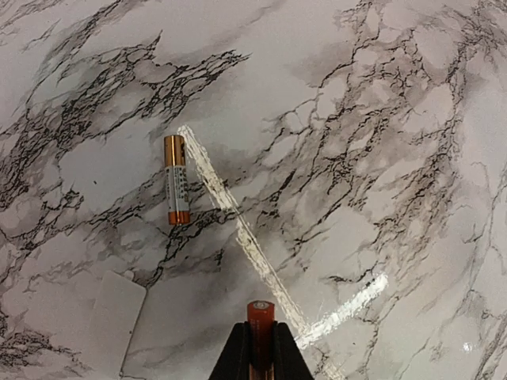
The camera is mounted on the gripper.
**What is the longest measurement of the battery at x=177, y=185, in mm?**
Approx. 42 mm.

**Tell me the distance from the viewpoint to the battery at x=177, y=185. I need it in mm.**
Approx. 120 mm.

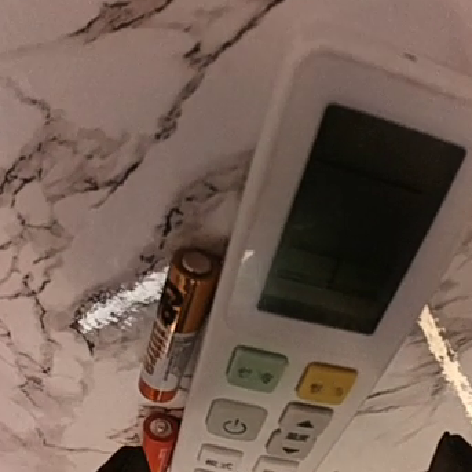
**Tell me the distance from the viewpoint to the yellow button at x=326, y=384. I need it in mm.**
Approx. 88 mm.

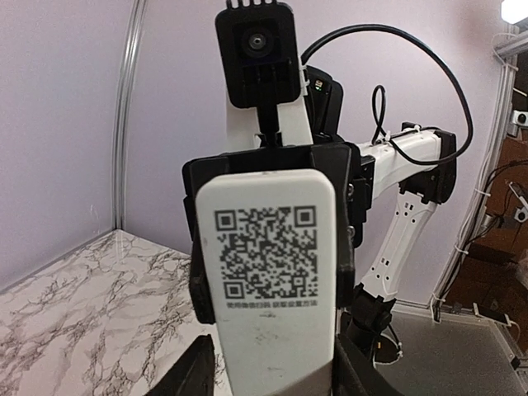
**Tell me the distance from the viewpoint to the QR code. I need it in mm.**
Approx. 71 mm.

